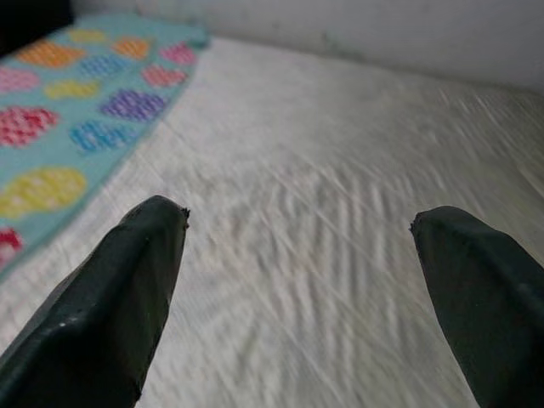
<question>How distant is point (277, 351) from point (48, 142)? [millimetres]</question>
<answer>approx. 601 millimetres</answer>
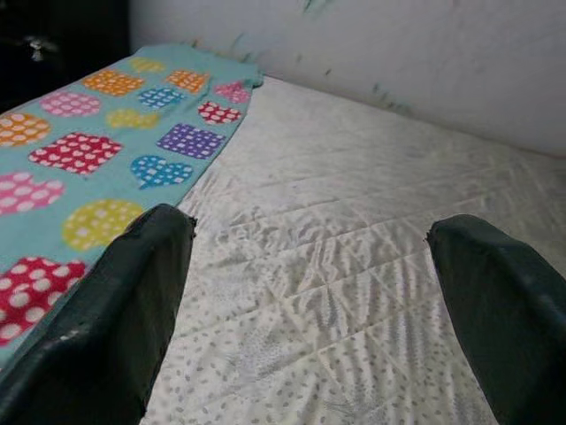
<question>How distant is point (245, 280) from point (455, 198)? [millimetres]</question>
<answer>approx. 628 millimetres</answer>
